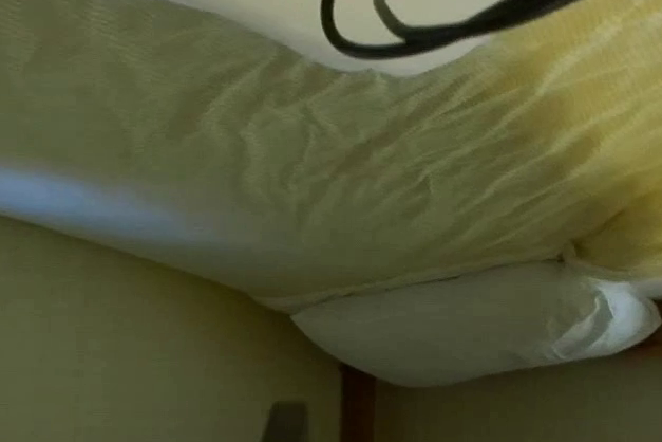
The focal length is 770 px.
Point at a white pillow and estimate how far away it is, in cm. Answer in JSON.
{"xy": [524, 315], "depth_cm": 136.5}
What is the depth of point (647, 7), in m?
0.663
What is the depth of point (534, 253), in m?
1.294
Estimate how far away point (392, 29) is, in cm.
38.6
